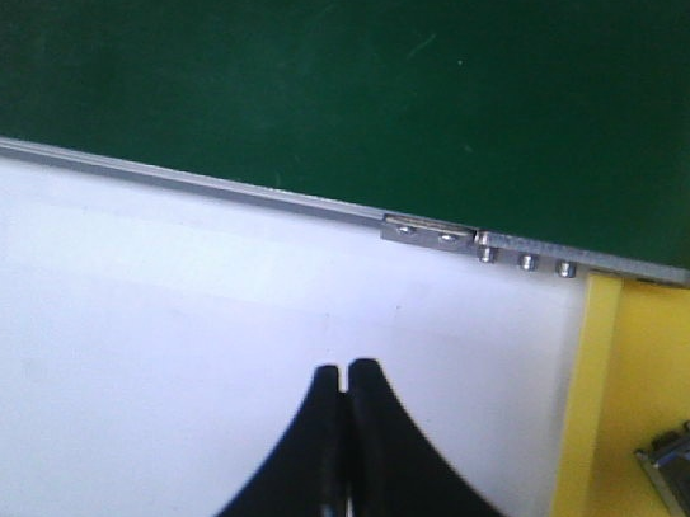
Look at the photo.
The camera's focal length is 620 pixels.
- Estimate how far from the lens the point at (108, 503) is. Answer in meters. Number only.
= 0.29
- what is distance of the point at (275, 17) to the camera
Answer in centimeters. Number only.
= 23
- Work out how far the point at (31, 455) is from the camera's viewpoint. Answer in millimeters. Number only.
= 293
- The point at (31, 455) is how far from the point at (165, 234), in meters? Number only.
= 0.12
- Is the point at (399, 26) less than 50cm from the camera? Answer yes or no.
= Yes.
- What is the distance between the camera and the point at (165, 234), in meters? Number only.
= 0.29
